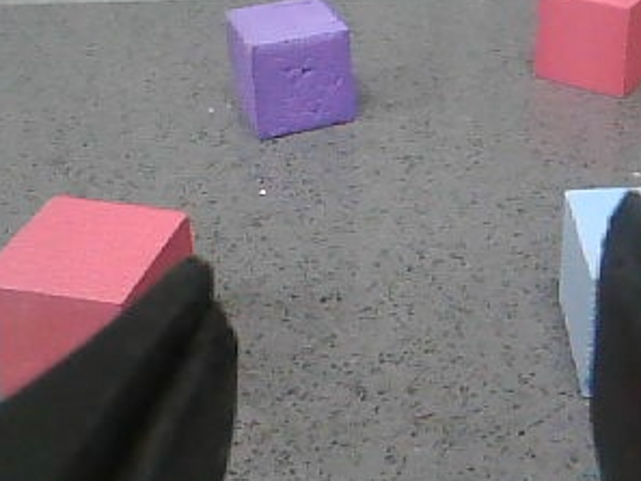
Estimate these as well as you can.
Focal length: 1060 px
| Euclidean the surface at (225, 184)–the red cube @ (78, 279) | 6.9 inches |
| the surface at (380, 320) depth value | 18.7 inches |
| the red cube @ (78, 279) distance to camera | 16.3 inches |
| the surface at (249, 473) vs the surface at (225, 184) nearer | the surface at (249, 473) |
